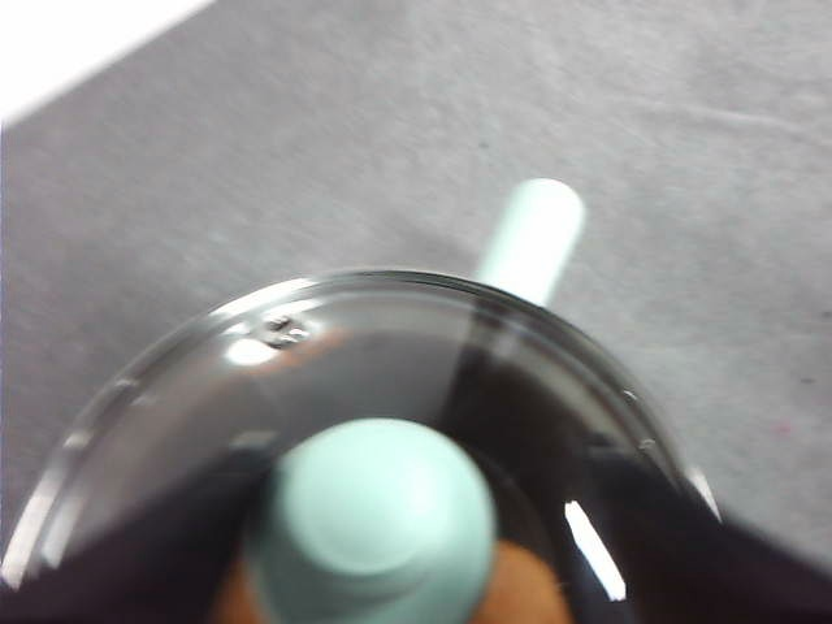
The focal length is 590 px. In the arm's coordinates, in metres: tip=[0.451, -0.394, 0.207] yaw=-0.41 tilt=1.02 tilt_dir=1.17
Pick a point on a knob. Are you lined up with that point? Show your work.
Knob: pixel (371, 514)
Where the gripper would land if it went straight down: (430, 454)
Offset right in the picture ~ -0.011 m
Offset up in the picture ~ -0.017 m
Picture right, in the arm's axes = (cos(yaw), sin(yaw)) = (cos(-0.41), sin(-0.41)) = (0.917, -0.399)
Picture up, in the arm's axes = (-sin(yaw), cos(yaw)) = (0.399, 0.917)
Move = offset right * picture right + offset up * picture up = -0.011 * (0.917, -0.399) + (-0.017) * (0.399, 0.917) = (-0.017, -0.011) m
Goal = tip + move = (0.451, -0.394) + (-0.017, -0.011) = (0.434, -0.405) m
Length of the move = sqrt((-0.017)**2 + (-0.011)**2) = 0.02025 m
Lined up (within 0.02 m)? 0.02025 >= 0.02, so no
